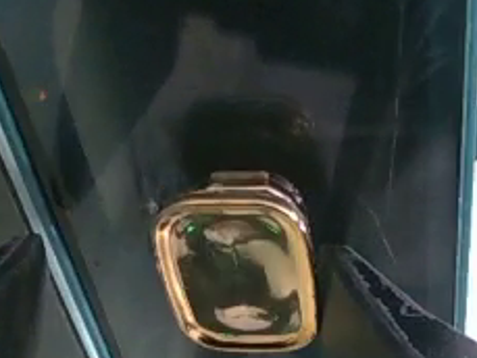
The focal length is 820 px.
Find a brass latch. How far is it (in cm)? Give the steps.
Pixel: (236, 267)
Edges: (160, 271), (313, 257)
Size in the image = √((313 − 160)² + (271 − 257)²) = 154 px
True size ≈ 2.7 cm
Depth = focal length × true size / size in the image = 820 × 2.7 / 154 = 14.4 cm
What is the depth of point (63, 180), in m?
0.148
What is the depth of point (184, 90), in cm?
12.8
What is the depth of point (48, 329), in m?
0.177
